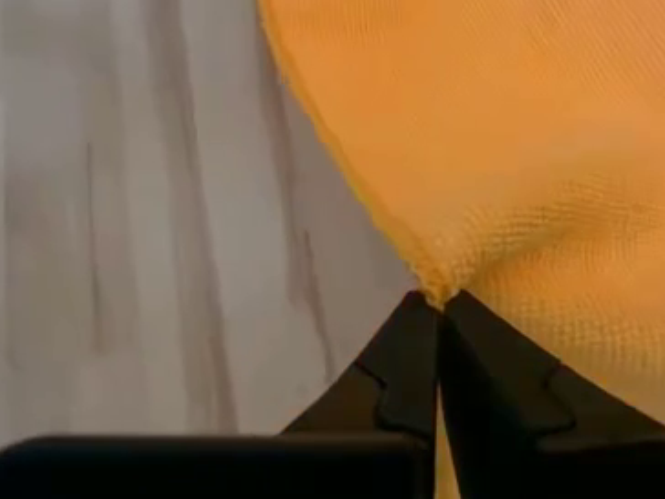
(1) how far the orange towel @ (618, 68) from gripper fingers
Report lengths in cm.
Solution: Distance is 11.7 centimetres.
